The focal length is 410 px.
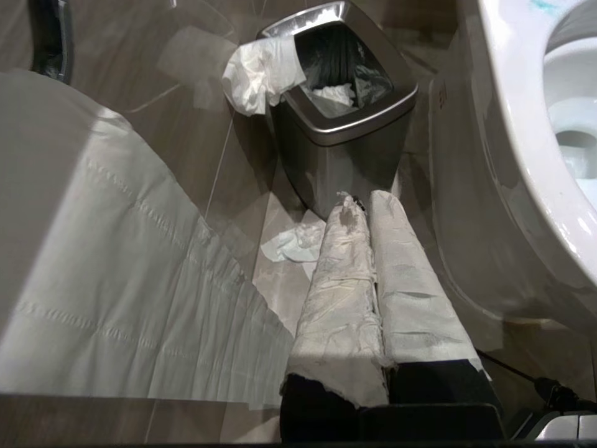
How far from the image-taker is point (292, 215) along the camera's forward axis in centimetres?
79.7

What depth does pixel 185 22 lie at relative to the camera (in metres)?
0.39

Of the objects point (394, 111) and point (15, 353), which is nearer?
point (15, 353)

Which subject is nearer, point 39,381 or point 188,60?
point 39,381

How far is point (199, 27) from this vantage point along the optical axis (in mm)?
425

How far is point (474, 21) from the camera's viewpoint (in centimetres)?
43.5

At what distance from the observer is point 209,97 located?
0.47 meters

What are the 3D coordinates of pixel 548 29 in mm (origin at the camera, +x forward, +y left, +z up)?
(404, -262, 204)

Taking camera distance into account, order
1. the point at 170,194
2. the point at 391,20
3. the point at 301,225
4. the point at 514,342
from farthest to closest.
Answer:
the point at 391,20, the point at 301,225, the point at 514,342, the point at 170,194

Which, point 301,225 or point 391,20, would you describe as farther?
point 391,20

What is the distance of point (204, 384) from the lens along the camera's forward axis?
0.26 metres

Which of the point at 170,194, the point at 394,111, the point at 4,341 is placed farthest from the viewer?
the point at 394,111

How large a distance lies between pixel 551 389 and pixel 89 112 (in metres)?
0.56

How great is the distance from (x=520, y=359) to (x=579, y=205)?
1.374ft

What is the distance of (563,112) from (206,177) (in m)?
0.48

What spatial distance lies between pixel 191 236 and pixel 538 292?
431mm

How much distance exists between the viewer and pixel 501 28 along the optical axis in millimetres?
409

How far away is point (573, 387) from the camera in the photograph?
2.018 feet

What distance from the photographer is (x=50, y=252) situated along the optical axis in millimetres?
133

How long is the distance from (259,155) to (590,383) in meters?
0.67

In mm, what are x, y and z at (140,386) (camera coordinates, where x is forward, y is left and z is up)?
(185, 70, -73)

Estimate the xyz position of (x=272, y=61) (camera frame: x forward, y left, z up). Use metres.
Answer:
(0.540, 0.033, 0.214)

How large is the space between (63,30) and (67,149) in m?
0.05
